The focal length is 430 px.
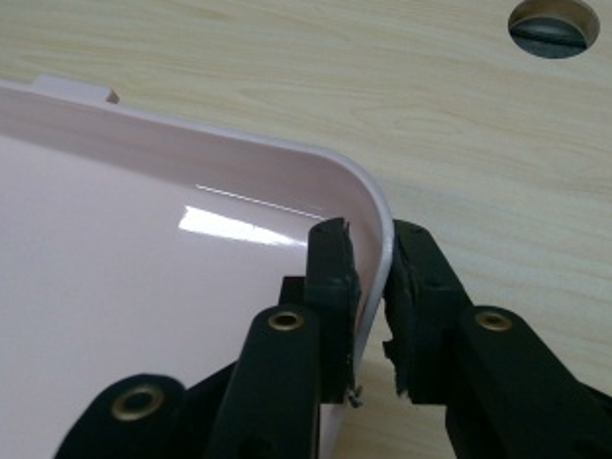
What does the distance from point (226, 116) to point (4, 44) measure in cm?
20.0

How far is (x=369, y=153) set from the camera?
9.25 inches

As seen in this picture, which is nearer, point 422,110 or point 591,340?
point 591,340

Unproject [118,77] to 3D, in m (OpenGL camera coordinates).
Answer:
(-0.126, 0.103, -0.292)

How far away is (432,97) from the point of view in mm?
240

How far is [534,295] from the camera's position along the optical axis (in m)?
0.192

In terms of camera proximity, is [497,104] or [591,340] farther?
[497,104]

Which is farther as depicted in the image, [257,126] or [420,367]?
[257,126]

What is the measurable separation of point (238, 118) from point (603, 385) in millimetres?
231

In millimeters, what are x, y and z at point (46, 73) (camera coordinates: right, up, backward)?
(-182, 110, -307)

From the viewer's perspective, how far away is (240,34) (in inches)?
11.26

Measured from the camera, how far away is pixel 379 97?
247 mm

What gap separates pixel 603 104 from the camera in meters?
0.218

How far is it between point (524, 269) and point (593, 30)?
0.511 ft

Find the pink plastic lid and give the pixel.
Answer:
[110,287]

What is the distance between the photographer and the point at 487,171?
0.715 ft

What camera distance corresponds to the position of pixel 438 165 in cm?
22.4

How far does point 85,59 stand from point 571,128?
31.5 cm
